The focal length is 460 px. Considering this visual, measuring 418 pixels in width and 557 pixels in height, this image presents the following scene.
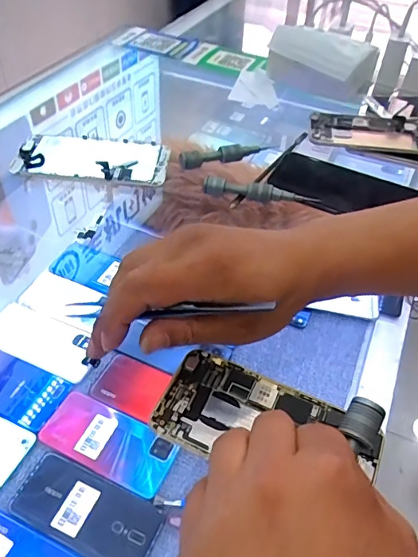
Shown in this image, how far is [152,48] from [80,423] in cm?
52.9

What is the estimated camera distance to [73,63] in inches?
72.39

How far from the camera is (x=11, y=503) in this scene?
1.643ft

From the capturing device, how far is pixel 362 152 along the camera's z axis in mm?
499

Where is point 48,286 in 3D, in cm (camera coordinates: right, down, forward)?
(-24.5, 1.3, 70.8)

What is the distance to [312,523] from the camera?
0.557 ft

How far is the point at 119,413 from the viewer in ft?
1.892

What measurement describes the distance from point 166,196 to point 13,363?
33.0cm

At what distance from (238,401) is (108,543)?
29.1 centimetres

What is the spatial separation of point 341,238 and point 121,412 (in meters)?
0.382

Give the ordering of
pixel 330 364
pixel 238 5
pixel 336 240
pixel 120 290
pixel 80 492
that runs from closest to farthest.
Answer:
pixel 120 290, pixel 336 240, pixel 80 492, pixel 330 364, pixel 238 5

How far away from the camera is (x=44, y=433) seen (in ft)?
1.818

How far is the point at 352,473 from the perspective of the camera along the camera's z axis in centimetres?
17.9

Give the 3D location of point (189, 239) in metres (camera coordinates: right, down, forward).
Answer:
(-0.012, -0.024, 0.288)

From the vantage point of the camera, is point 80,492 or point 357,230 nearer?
point 357,230

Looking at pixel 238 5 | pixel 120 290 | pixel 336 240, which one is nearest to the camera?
pixel 120 290

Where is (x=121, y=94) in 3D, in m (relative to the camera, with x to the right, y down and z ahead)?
(-0.401, -0.846, 2.132)

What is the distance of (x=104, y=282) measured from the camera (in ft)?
2.399

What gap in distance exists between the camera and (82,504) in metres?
0.499

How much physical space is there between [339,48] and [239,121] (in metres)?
0.585

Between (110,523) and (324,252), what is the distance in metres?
0.379

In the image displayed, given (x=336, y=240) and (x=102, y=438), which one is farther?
(x=102, y=438)

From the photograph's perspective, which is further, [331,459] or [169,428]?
[169,428]
